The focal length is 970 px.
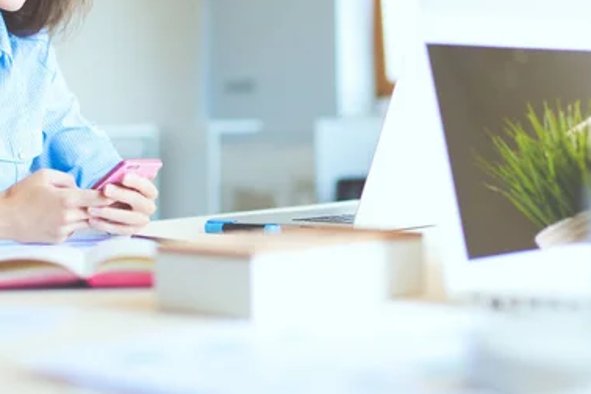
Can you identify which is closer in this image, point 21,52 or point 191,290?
point 191,290

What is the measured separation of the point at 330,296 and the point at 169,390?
0.27m

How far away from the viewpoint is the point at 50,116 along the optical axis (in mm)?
1722

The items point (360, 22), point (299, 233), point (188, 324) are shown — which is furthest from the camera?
point (360, 22)

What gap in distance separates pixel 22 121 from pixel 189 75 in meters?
2.62

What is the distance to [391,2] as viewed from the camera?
3.16 metres

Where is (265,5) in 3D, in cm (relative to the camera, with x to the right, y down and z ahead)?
(-12, -78, 393)

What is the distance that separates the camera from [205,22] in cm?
423

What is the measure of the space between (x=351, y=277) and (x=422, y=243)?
0.33 ft

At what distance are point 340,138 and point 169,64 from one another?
1.00m

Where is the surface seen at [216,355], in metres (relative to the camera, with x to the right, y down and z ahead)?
(-0.04, 0.09, 0.55)

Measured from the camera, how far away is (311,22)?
3.75 m

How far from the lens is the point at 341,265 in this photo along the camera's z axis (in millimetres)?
741

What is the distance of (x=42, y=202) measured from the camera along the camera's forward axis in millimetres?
1148

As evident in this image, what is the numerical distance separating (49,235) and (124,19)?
2980 millimetres

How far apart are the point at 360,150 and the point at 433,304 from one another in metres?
2.86

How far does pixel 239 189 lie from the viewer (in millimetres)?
3960

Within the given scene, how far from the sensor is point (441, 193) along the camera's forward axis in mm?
841

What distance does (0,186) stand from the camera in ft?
5.32

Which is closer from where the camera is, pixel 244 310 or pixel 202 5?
pixel 244 310

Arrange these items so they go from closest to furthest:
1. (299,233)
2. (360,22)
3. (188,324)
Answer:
1. (188,324)
2. (299,233)
3. (360,22)

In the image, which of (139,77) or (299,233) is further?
(139,77)

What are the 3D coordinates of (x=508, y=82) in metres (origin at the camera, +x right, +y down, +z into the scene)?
(0.20, -0.11, 0.92)
